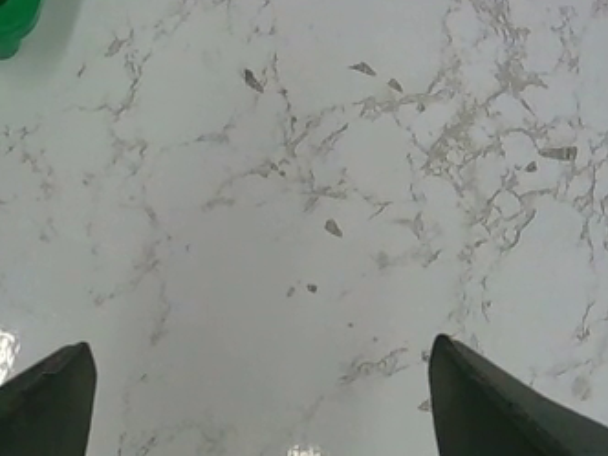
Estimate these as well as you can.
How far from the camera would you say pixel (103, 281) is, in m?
Its depth is about 0.335 m.
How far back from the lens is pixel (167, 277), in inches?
Looks like 13.5 in.
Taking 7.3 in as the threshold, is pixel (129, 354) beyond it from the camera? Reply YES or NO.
YES
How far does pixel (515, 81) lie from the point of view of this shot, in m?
Looks like 0.426 m.
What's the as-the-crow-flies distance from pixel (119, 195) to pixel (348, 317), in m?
0.130 m or so.
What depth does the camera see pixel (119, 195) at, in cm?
About 34.5 cm from the camera.
